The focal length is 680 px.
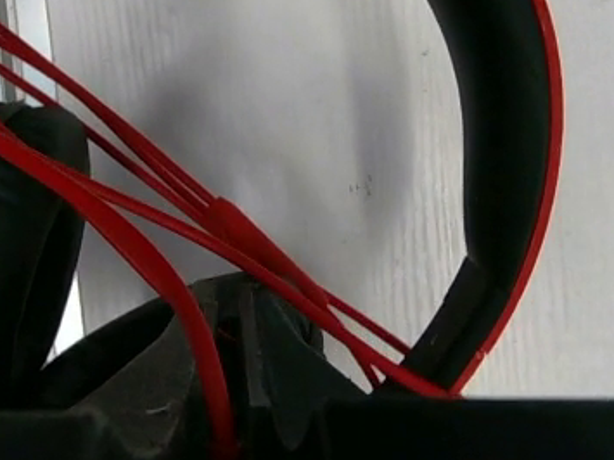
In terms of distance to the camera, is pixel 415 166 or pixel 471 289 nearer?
pixel 471 289

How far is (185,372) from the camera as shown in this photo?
8.9cm

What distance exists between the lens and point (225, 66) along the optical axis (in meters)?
0.25

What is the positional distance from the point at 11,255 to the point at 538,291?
0.633ft

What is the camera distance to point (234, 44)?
25.2 cm

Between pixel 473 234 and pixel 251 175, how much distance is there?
11.7 centimetres

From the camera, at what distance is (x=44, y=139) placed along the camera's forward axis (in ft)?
0.46

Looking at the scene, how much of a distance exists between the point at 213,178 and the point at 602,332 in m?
0.15

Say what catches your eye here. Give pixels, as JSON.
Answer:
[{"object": "red cable", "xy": [125, 203]}]

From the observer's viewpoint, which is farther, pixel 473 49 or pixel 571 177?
pixel 571 177

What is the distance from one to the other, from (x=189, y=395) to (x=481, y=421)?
52mm

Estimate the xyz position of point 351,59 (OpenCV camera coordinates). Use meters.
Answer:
(0.017, -0.064, 0.252)

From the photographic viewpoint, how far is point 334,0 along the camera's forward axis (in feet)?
0.82

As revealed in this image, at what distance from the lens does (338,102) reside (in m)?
0.25

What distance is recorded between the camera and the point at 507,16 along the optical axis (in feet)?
0.46

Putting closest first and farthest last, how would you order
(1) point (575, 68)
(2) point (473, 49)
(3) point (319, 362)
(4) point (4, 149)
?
(3) point (319, 362) < (4) point (4, 149) < (2) point (473, 49) < (1) point (575, 68)

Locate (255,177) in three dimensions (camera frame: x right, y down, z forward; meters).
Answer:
(-0.020, -0.020, 0.258)

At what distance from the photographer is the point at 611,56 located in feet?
0.82
